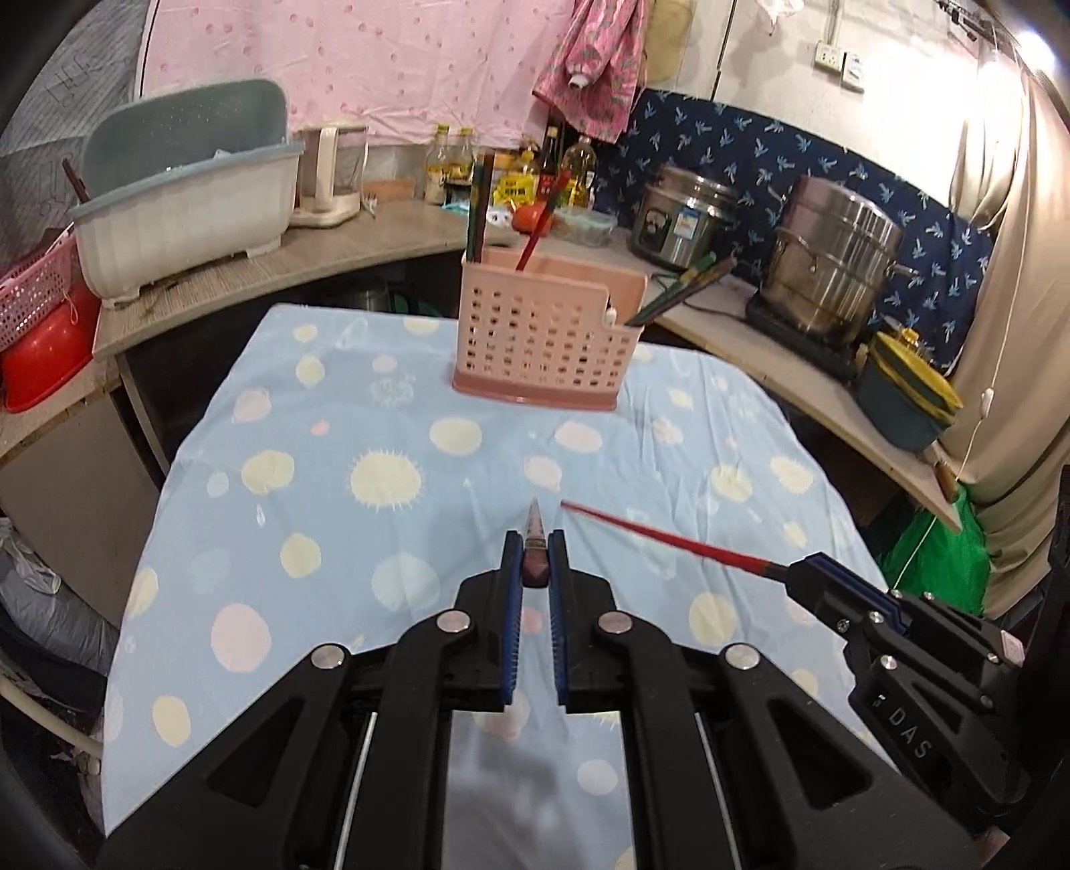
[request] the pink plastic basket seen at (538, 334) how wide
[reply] It's about 18.2 cm across.
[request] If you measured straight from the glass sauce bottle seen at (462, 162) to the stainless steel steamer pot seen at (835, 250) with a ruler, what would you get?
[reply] The distance is about 97.1 cm.
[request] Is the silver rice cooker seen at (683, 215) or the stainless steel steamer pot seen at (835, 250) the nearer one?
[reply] The stainless steel steamer pot, by the look of it.
